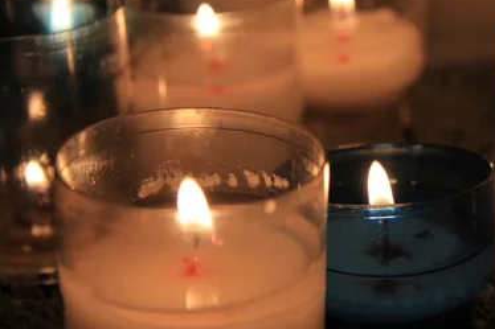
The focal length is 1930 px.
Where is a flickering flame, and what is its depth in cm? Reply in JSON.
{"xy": [192, 208], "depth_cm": 41.4}
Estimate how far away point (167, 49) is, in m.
0.525
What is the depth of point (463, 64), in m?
0.627
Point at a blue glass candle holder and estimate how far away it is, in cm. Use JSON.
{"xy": [408, 234], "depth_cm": 45.5}
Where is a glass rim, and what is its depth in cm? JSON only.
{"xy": [196, 110], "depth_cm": 44.7}
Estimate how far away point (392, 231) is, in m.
0.455
